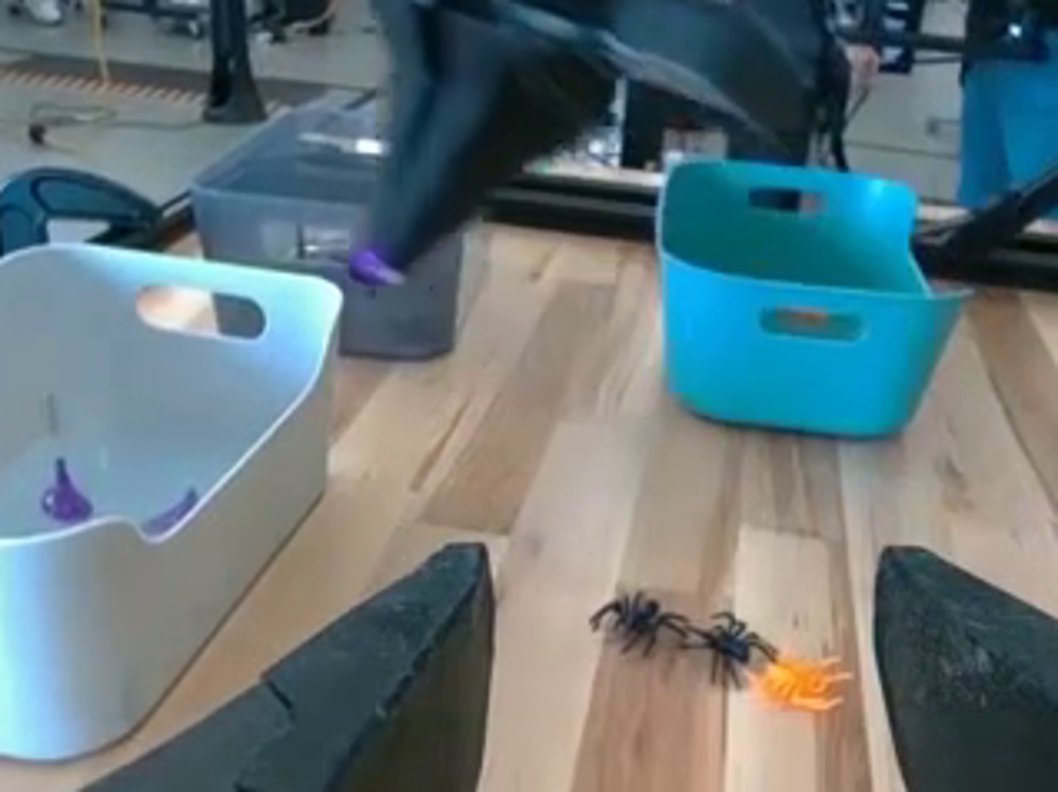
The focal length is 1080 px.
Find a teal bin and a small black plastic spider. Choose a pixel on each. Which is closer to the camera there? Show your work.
Teal bin: at (806, 317), depth ≈ 48.7 cm
Small black plastic spider: at (637, 617), depth ≈ 38.2 cm
Compare the depths: 38.2 < 48.7
Closer: small black plastic spider
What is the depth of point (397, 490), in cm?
44.4
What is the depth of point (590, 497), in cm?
45.3
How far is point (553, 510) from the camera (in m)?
0.440
